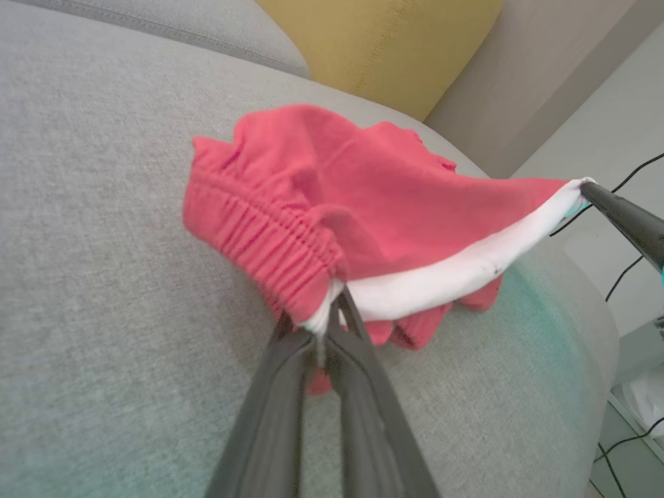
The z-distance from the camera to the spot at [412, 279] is 143 mm.
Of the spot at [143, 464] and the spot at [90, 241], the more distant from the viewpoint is the spot at [90, 241].
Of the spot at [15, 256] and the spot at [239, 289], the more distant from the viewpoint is the spot at [239, 289].
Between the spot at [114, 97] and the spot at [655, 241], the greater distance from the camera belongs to the spot at [655, 241].
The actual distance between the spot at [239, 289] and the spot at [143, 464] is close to 67 mm.
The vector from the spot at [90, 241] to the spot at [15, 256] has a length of 22 mm.
